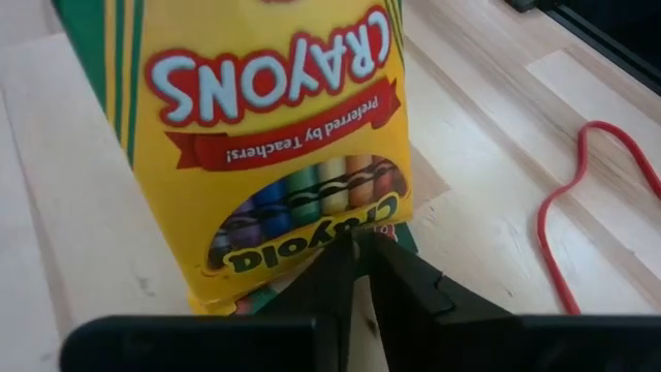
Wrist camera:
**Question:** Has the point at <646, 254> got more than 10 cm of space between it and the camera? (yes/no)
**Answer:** yes

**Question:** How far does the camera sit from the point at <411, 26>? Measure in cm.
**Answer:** 18.2 cm

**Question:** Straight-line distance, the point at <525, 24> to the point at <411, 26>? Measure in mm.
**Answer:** 73 mm

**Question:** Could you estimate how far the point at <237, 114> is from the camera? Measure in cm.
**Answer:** 6.6 cm

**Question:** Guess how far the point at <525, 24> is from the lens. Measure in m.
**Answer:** 0.197 m

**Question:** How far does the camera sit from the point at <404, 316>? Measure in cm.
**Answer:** 7.1 cm

